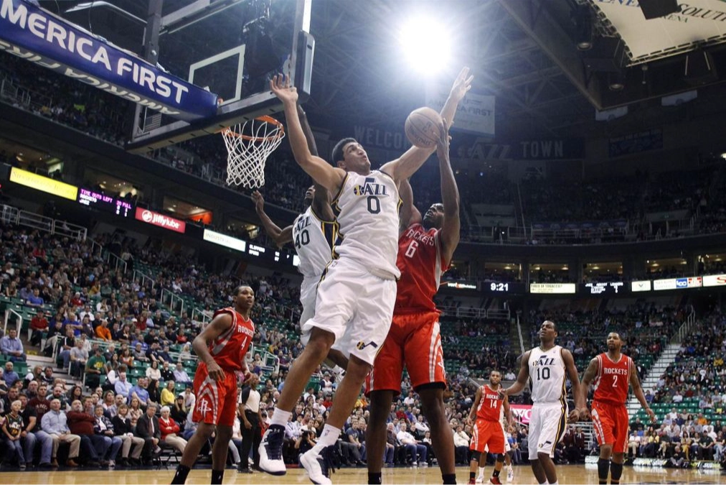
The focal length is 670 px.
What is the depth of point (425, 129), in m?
4.469
